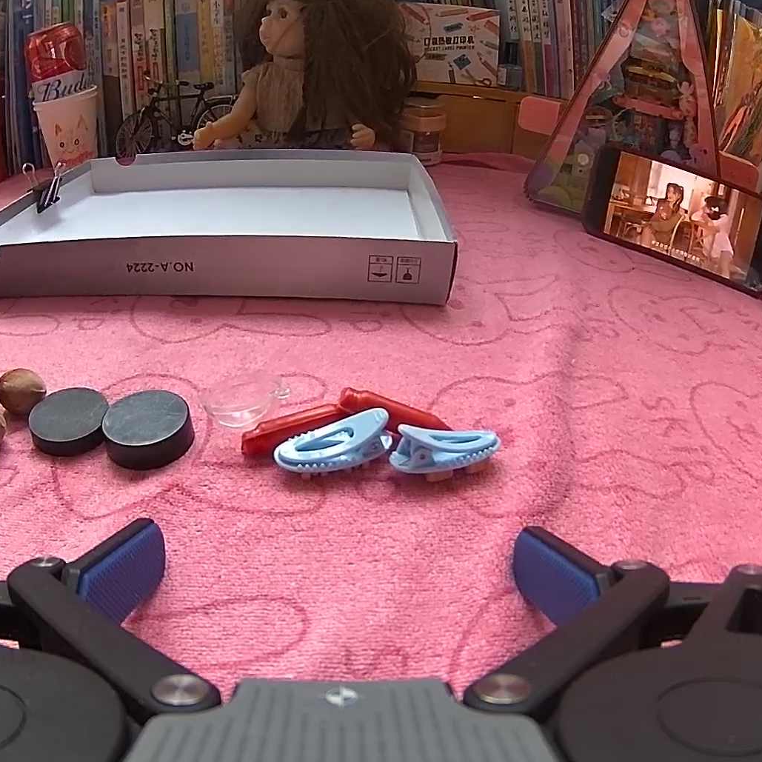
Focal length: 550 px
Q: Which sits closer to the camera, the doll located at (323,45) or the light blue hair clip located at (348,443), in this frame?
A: the light blue hair clip
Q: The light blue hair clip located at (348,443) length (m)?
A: 0.036 meters
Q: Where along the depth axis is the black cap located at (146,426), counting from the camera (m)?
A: 0.189 meters
